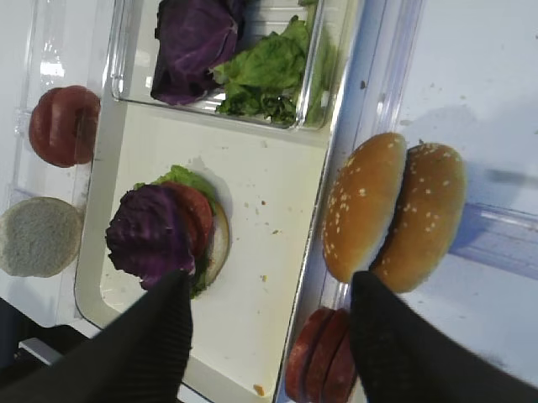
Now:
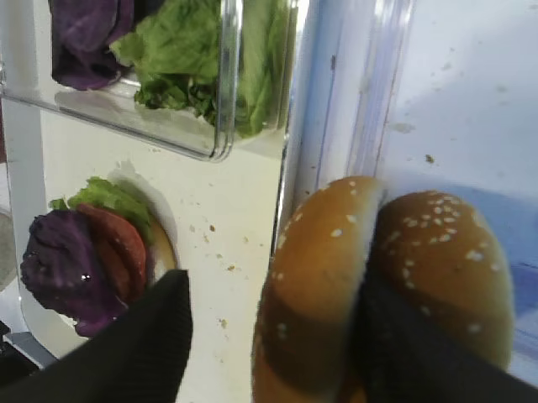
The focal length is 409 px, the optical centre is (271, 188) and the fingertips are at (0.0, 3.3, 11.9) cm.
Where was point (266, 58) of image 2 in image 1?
[321, 78]
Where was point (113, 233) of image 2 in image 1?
[190, 203]
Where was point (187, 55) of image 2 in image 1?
[270, 74]
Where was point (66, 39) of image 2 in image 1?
[174, 66]
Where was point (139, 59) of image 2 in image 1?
[235, 76]
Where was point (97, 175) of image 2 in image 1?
[177, 164]
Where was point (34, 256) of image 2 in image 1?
[123, 219]
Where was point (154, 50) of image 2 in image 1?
[248, 70]
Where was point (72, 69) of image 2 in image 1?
[168, 90]
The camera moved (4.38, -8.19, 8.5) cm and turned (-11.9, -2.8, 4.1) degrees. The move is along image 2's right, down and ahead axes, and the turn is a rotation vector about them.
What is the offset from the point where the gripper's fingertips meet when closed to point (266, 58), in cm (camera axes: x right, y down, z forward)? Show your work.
Match in image 1: (321, 78)
Lens distortion: small
With the camera's turn undone = (321, 78) rotated by (11.9, 2.8, -4.1) degrees = (335, -26)
Disparity in y = -26 − 58 = -84 px
Pixels from centre = -26 − 188 = -214 px
Depth = (focal length × move down − pixels from centre × move ahead) / disparity = (409 × (-8.19) − (-214) × 8.5) / (-84) = (-3349.71 − (-1819)) / (-84) = -1530.71 / (-84) = 18.2 cm
Right of the camera = (x − centre x) × depth / focal length = (266 − 271) × 18.2 / 409 = -0.2 cm
Down from the camera = (y − centre y) × depth / focal length = (58 − 188) × 18.2 / 409 = -5.8 cm
From the fingertips = (right, down, depth) − fingertips = (-0.2, -5.8, 18.2) − (0.0, 3.3, 11.9) = (-0.2, -9.1, 6.3) cm
Would closing now pinch that exact spot? no
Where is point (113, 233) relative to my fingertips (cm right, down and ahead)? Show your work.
Match in image 1: (190, 203)
Lens distortion: small
With the camera's turn undone = (190, 203) rotated by (11.9, 2.8, -4.1) degrees = (208, 123)
Disparity in y = 123 − 233 = -110 px
Pixels from centre = 123 − 188 = -65 px
Depth = (focal length × move down − pixels from centre × move ahead) / disparity = (409 × (-8.19) − (-65) × 8.5) / (-110) = (-3349.71 − (-552.5)) / (-110) = -2797.21 / (-110) = 25.4 cm
Right of the camera ≈ -9.7 cm
Down from the camera ≈ 2.8 cm
From the fingertips = (right, down, depth) − fingertips = (-9.7, 2.8, 25.4) − (0.0, 3.3, 11.9) = (-9.7, -0.5, 13.5) cm
Would closing now pinch that exact spot? no
